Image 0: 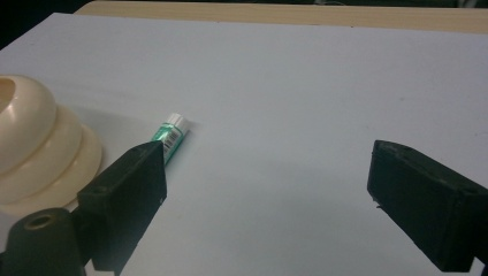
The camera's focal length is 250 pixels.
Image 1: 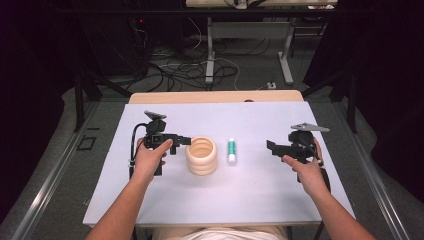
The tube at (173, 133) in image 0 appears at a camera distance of 24 cm.
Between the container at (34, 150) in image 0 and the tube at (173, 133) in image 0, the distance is 11 cm.
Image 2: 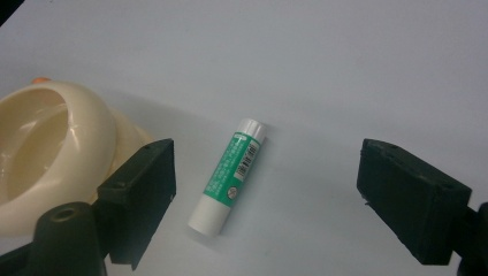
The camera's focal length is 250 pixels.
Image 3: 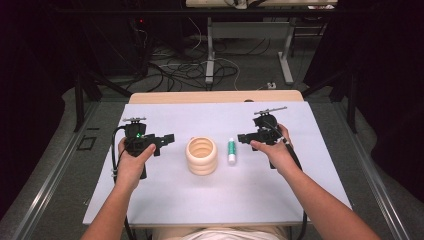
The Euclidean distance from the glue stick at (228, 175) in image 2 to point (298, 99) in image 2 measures 10 cm.
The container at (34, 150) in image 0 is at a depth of 19 cm.
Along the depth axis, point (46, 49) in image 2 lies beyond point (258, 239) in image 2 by 15 cm.
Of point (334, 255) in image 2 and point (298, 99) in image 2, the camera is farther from point (298, 99) in image 2.
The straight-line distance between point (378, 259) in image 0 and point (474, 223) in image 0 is 13 cm.
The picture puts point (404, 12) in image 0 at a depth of 36 cm.
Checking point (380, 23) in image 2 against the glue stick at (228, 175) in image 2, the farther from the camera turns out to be point (380, 23) in image 2.
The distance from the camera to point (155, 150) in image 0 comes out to 9 cm.
